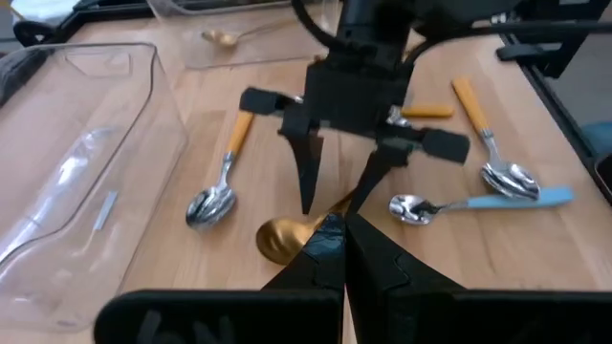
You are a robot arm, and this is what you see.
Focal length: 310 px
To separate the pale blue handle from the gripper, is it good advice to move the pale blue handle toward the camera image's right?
Yes.

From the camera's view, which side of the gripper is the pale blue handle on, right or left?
Right.

